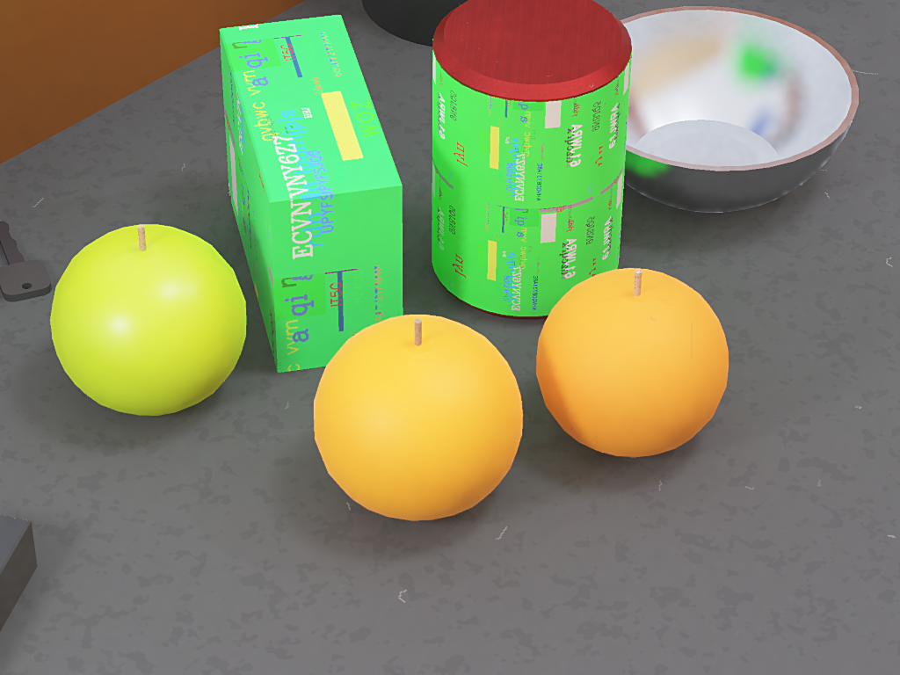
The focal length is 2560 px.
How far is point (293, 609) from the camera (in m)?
0.874
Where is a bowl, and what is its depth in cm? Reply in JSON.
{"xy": [730, 107], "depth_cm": 108.9}
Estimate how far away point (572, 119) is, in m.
0.932
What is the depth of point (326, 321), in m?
0.957
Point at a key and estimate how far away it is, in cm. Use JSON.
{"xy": [20, 272], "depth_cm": 100.9}
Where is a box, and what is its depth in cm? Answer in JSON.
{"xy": [310, 186], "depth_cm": 92.2}
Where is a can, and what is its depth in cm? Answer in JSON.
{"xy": [527, 150], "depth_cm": 93.7}
